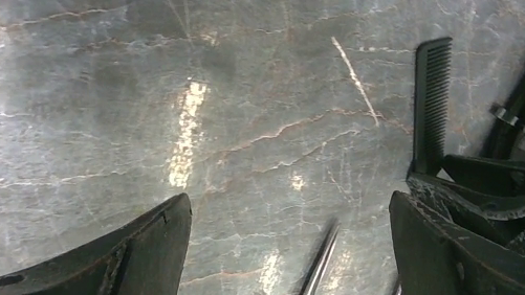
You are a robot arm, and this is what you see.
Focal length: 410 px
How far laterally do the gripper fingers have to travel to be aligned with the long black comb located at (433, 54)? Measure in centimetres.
right: 8.7 cm
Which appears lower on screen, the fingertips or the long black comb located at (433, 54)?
the fingertips
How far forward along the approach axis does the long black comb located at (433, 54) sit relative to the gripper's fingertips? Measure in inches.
4.9 in
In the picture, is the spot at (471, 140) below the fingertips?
no
